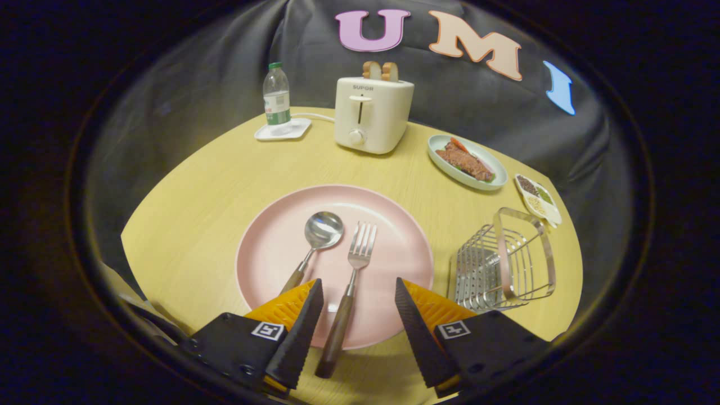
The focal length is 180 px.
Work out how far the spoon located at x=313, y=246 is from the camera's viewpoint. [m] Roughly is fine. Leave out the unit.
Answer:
0.20
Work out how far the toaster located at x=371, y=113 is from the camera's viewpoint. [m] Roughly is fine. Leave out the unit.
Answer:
0.28
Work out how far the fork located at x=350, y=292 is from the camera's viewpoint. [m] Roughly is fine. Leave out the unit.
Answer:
0.16
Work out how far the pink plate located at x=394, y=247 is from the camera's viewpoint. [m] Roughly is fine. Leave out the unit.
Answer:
0.21
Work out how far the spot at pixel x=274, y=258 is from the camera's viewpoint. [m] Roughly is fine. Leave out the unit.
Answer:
0.19
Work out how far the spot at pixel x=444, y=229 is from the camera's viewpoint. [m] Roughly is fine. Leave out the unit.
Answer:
0.25
